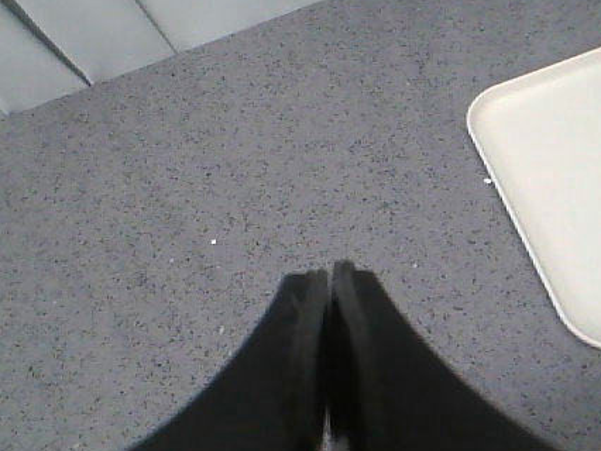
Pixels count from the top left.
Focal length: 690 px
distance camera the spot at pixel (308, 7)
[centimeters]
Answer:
Approximately 65 centimeters.
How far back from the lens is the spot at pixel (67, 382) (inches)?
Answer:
Roughly 20 inches.
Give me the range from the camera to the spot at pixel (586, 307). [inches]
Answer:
I'd say 17 inches.
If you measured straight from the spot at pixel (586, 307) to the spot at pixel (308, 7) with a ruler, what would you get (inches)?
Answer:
My estimate is 15 inches.
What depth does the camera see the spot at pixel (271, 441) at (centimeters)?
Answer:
The spot at pixel (271, 441) sits about 7 centimeters away.
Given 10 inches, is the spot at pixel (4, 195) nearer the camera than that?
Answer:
no
